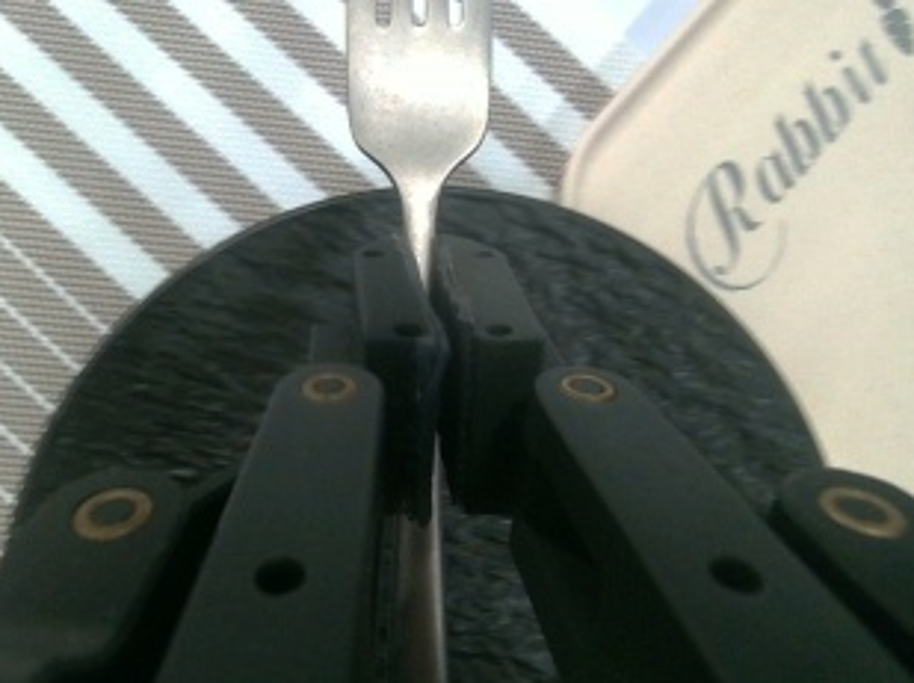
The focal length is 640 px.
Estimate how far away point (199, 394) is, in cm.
15.8
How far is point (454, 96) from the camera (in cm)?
10.5
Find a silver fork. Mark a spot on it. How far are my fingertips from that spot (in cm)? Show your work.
Where the fingertips would meet: at (407, 327), depth ≈ 10.8 cm
Silver fork: at (418, 66), depth ≈ 10.5 cm
Forward = object depth - fingertip depth = 10.5 - 10.8 = -0.3 cm
Right of the fingertips ≈ 0.2 cm
Down from the fingertips ≈ -4.3 cm
Distance = √(forward² + right² + down²) = √((-0.3)² + 0.2² + (-4.3)²) = 4.3 cm
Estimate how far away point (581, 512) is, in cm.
6.7
